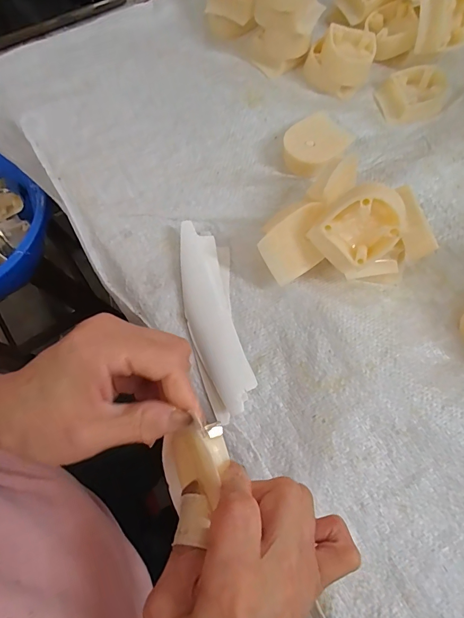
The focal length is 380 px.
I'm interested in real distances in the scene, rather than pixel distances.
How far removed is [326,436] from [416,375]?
8.1 centimetres

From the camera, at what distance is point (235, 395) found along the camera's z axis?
27.8 centimetres

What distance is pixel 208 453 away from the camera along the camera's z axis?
19.8 centimetres

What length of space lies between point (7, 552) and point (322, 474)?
0.646ft

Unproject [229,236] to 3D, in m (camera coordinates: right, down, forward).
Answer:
(-0.002, -0.063, 0.337)

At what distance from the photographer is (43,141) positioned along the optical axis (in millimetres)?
372

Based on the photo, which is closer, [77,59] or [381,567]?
[381,567]

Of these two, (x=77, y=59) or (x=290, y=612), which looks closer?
(x=290, y=612)

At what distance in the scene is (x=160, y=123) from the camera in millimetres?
378

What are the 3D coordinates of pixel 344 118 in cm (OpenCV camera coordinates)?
(11.0, -18.7, 37.8)

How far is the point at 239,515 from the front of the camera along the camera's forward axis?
6.40 inches

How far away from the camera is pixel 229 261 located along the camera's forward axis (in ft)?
1.075

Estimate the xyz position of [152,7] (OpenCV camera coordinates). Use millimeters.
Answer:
(-89, -339, 432)

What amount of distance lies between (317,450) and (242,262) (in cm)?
16.0

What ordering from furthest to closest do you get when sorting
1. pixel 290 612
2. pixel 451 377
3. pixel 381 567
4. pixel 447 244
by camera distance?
pixel 447 244
pixel 451 377
pixel 381 567
pixel 290 612

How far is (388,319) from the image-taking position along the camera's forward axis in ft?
1.001

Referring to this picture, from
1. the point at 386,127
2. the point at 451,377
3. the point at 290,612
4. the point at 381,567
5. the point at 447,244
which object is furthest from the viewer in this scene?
the point at 386,127

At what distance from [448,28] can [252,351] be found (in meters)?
0.361

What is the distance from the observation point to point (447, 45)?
14.91 inches

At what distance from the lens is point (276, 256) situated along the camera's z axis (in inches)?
11.43

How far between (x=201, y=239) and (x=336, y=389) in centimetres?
16.0

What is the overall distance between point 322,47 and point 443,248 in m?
0.230

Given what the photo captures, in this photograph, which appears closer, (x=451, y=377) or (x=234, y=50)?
(x=451, y=377)
